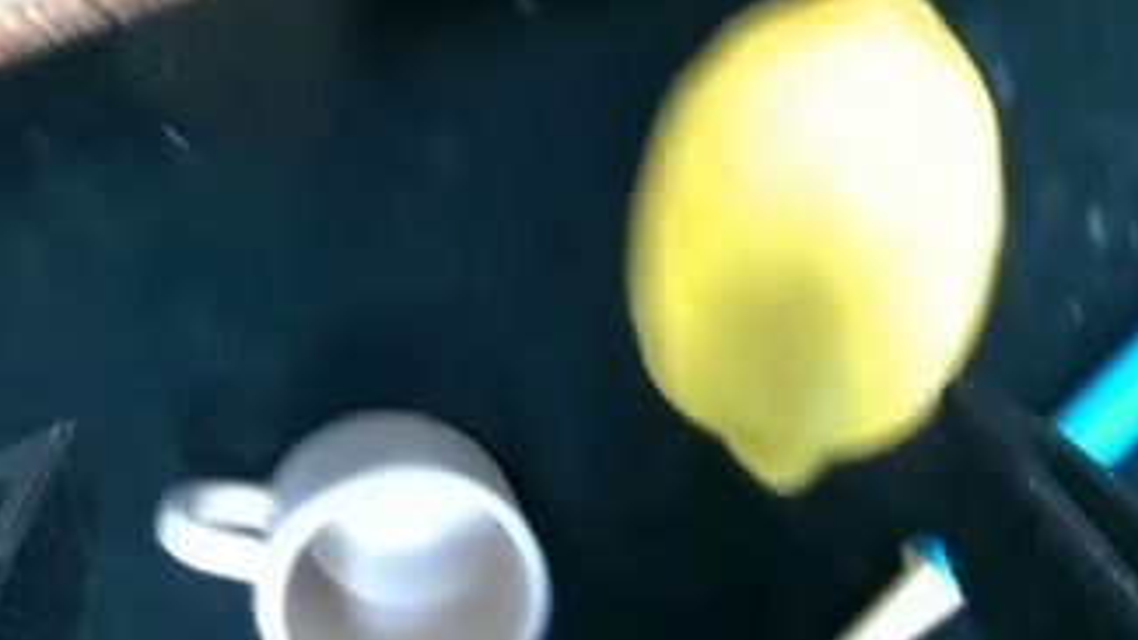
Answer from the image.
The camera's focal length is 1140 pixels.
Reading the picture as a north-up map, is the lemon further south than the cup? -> No
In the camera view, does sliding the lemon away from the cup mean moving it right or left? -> Right
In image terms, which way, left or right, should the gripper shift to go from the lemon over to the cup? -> Left
